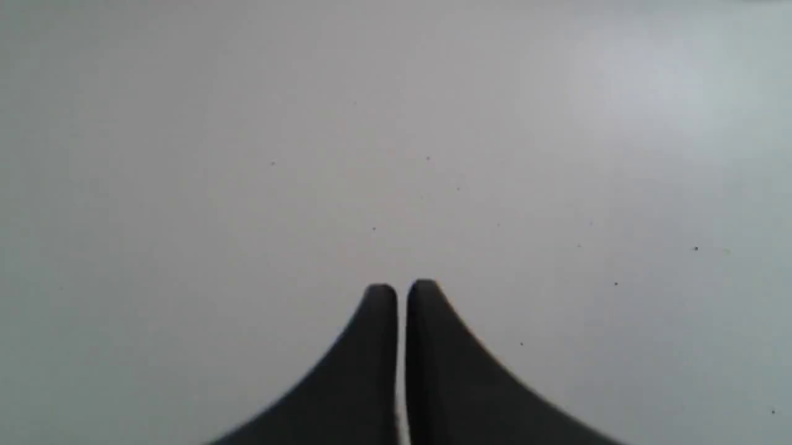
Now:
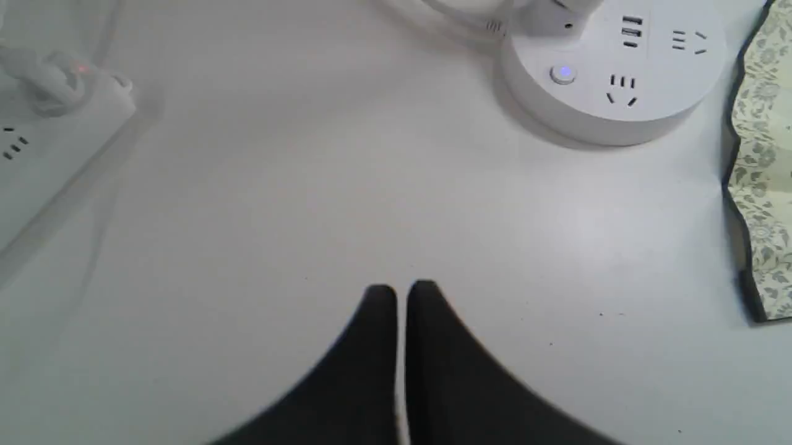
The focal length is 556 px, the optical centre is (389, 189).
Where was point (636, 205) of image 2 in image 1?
[775, 88]
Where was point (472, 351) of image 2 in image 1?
on the gripper
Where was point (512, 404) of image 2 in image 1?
on the gripper
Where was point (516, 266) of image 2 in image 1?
[577, 169]
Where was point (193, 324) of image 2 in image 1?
[104, 218]
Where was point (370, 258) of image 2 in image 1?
[361, 140]
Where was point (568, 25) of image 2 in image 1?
out of view
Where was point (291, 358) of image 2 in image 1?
[242, 275]
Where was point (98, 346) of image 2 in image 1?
out of view
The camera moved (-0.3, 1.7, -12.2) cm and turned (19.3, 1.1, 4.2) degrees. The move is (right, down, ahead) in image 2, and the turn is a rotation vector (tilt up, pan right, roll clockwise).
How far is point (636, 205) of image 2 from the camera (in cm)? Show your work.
In image 1: (775, 88)
Lens distortion: small
Corrected for the turn = (775, 88) rotated by (-19.3, -1.1, -4.2) degrees = (754, 250)
Disparity in x = 754 - 636 = 118 px
Pixels from centre = 754 - 389 = 365 px
Depth = (focal length · move right - pixels from centre · move ahead) / disparity = (556 · (-0.3) - 365 · (-12.2)) / 118 = (-166.8 - (-4453)) / 118 = 4286.2 / 118 = 36.3 cm
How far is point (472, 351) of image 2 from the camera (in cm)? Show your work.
In image 1: it moves with the camera, so can't triangulate
Depth ≈ 8.8 cm
